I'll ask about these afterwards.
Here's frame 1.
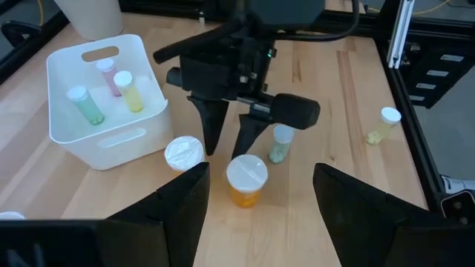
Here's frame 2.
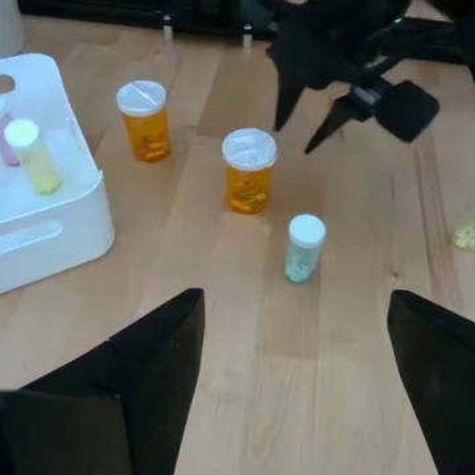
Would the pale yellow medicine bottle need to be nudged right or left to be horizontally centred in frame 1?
left

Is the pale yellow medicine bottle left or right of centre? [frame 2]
left

